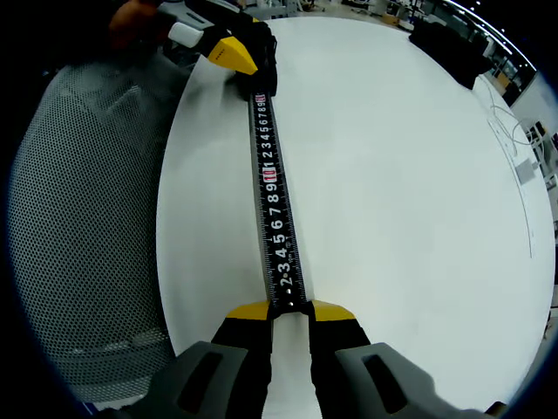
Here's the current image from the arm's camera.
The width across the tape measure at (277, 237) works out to 1 in.
